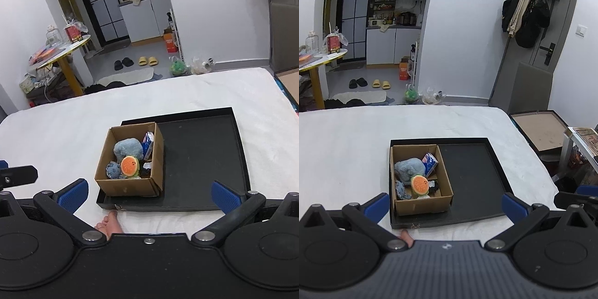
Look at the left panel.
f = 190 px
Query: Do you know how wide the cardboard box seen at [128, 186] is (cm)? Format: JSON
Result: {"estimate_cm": 17.6}
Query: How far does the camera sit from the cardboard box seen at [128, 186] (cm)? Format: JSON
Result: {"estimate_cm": 46.0}
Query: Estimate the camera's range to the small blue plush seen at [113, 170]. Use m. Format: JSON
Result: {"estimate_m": 0.538}
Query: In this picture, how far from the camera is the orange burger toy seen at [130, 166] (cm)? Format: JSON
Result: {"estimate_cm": 50.4}
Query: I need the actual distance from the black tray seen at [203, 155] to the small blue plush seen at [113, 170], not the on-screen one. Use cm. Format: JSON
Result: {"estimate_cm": 26.5}
